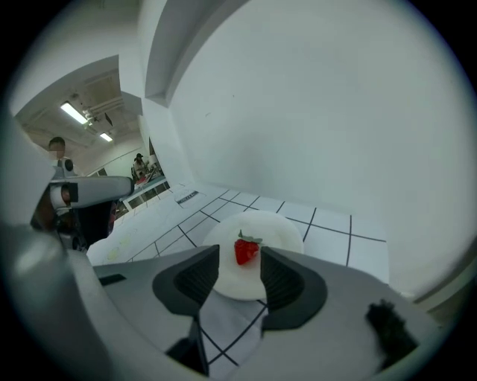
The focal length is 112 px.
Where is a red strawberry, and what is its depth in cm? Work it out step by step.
Pixel: (246, 251)
Endpoints: (234, 245), (256, 254)
Size in pixels = √((256 − 234)² + (254 − 245)²) = 24 px
Physical size ≈ 3.1 cm
Distance from the camera = focal length × physical size / size in pixels = 112 × 3.1 / 24 = 14.5 cm
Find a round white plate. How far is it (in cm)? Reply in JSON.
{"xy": [277, 230], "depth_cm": 17.5}
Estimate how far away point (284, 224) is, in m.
0.175
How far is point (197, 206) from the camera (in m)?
0.318
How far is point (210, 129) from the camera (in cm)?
45.0
